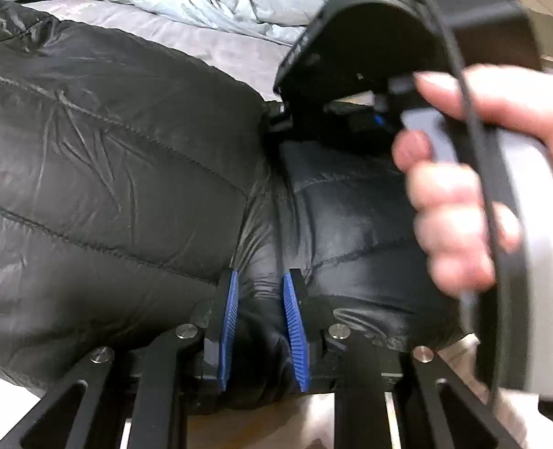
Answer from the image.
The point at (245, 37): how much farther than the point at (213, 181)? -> 29.5 cm.
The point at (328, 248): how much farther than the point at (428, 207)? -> 4.4 cm.
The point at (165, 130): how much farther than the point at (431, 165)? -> 2.4 cm.
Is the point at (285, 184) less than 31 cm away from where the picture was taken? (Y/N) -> Y.
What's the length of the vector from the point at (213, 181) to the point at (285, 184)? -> 4.7 cm.
